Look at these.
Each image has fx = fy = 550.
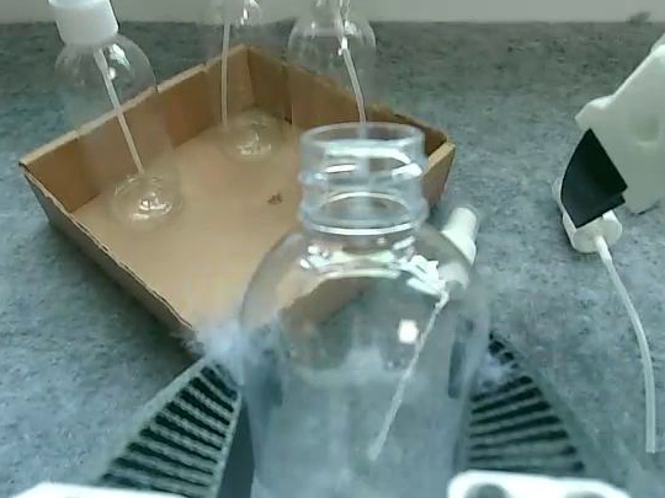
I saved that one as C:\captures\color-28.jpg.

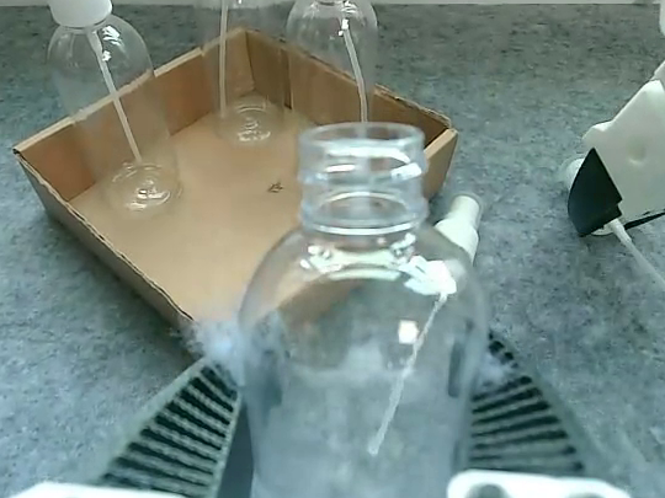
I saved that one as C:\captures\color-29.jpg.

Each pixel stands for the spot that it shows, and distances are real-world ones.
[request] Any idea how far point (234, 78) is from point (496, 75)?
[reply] My estimate is 17.9cm.
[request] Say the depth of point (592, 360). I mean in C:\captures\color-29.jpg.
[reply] Depth: 23.8cm.
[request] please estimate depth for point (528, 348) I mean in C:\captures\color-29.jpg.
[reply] It's roughly 24.0cm from the lens.
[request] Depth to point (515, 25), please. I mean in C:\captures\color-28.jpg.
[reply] Around 43.1cm.
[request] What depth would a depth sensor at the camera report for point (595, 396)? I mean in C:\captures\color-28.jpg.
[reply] Roughly 23.3cm from the viewpoint.
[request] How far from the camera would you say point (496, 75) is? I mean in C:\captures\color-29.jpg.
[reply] Somewhere near 37.0cm.
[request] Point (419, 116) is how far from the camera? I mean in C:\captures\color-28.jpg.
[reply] Point (419, 116) sits about 35.8cm away.
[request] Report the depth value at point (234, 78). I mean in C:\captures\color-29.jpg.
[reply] Roughly 29.1cm from the viewpoint.
